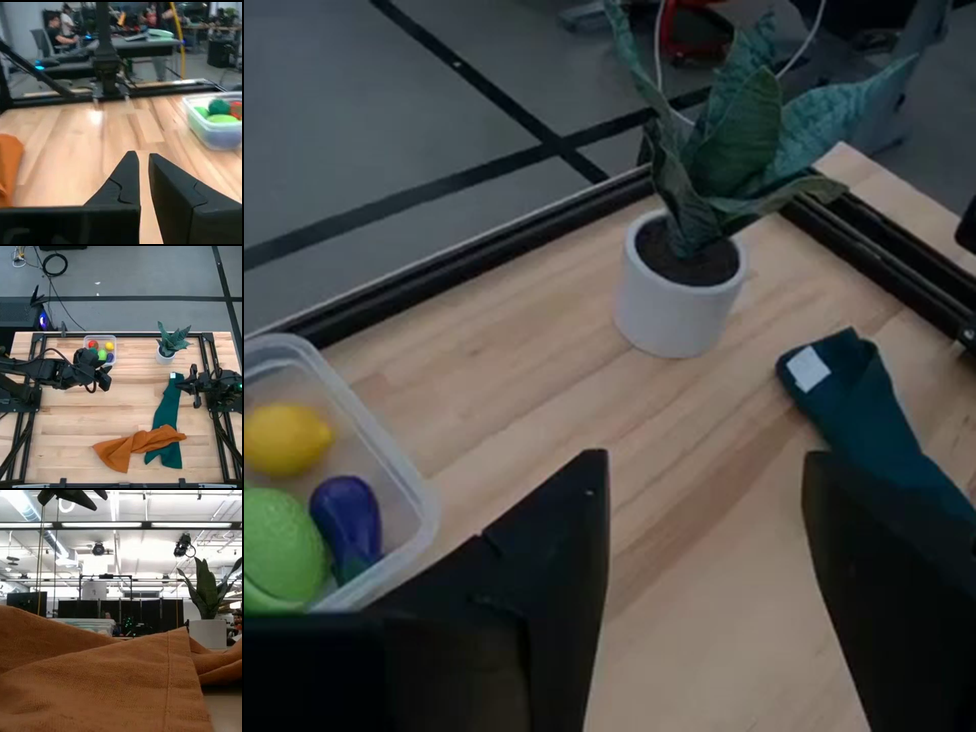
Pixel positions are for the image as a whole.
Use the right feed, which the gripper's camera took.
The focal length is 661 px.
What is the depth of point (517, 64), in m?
2.56
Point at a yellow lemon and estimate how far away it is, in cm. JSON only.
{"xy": [281, 435], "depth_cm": 38.0}
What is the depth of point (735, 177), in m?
0.42
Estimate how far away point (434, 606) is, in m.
0.06
